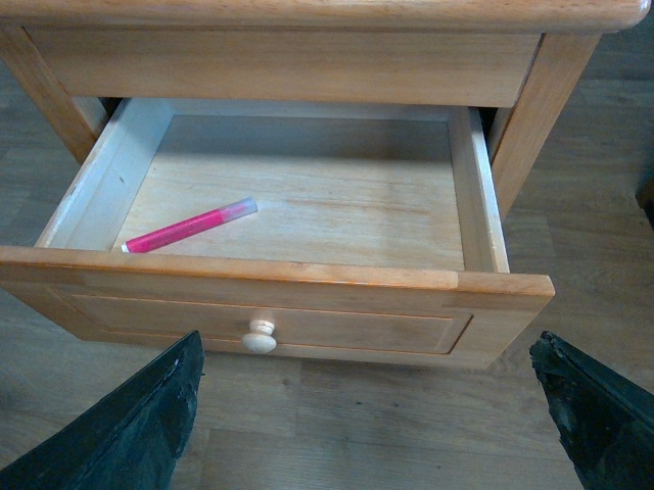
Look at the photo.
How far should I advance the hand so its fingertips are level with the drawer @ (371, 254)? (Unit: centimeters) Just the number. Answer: 25.0
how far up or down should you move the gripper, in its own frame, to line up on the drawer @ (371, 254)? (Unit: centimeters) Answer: 12.4 down
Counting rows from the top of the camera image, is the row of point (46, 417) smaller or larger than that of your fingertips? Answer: Larger.
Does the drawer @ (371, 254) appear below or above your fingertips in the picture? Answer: Above.
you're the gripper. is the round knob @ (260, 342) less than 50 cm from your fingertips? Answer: Yes.
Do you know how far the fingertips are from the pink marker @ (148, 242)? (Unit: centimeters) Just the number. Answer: 33.3
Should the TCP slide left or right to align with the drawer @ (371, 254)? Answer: right
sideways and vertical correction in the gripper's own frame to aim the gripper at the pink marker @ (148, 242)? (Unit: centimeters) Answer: 17.7 left, 11.5 down
